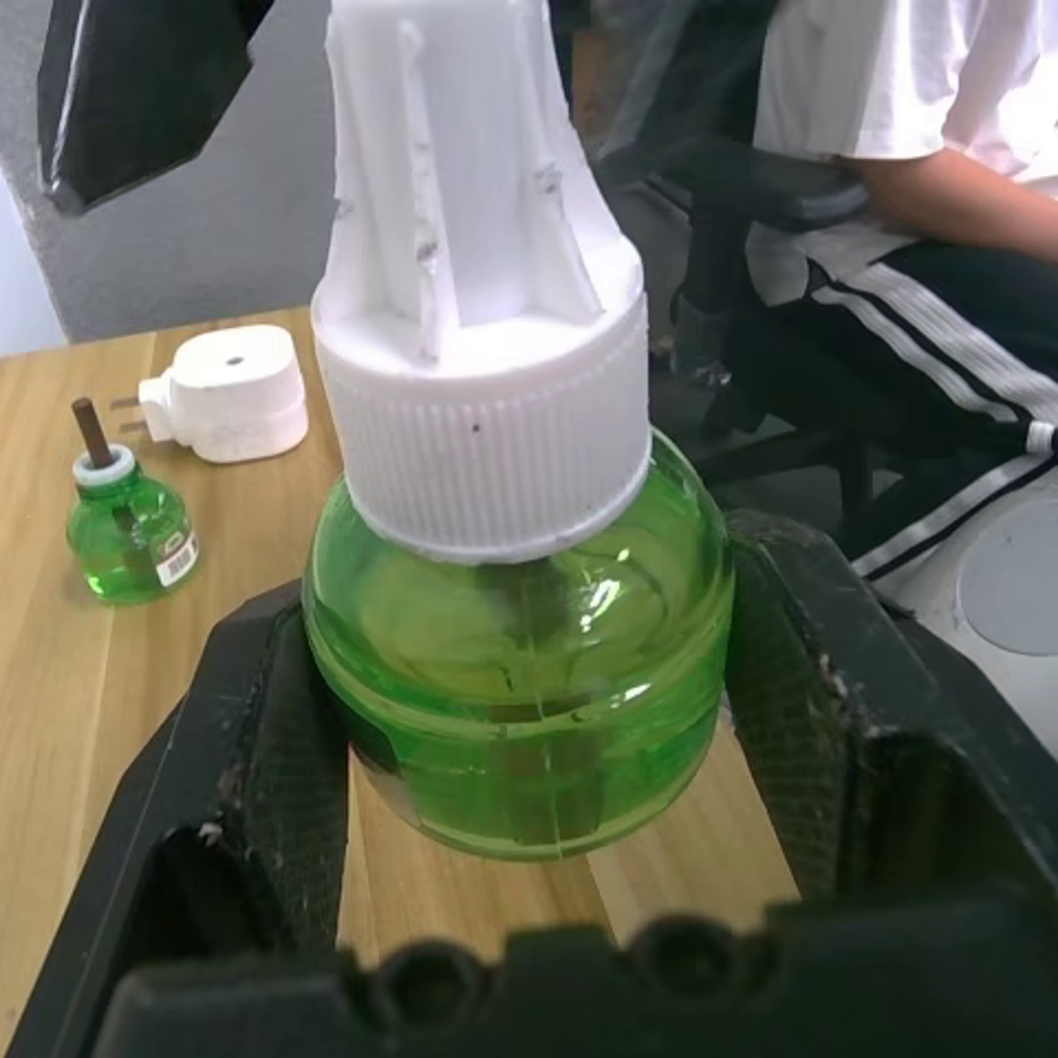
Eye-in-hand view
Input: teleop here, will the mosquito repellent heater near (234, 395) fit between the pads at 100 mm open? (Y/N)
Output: Y.
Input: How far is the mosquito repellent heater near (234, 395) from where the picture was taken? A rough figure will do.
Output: 38 cm.
